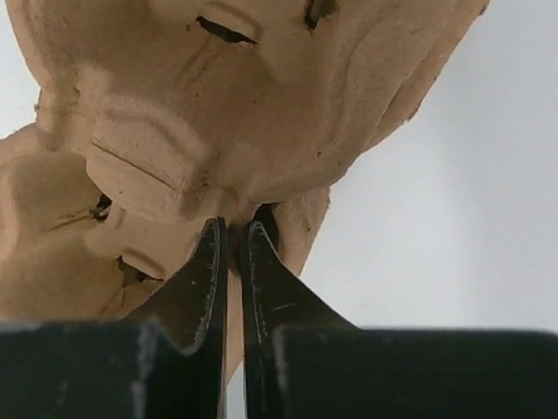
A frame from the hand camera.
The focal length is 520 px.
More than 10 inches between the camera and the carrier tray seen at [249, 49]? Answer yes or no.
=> no
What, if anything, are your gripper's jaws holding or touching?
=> Seemingly the edge of a brown pulp carrier
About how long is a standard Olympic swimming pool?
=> 50 metres
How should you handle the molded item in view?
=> Grip it lightly by a rim or edge and lift slowly, since molded pulp can bend or tear.
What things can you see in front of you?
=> I can see overlapping brown molded pulp carriers on a pale surface, with my black gripper jaws in front.
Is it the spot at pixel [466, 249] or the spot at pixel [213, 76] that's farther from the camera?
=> spot at pixel [466, 249]
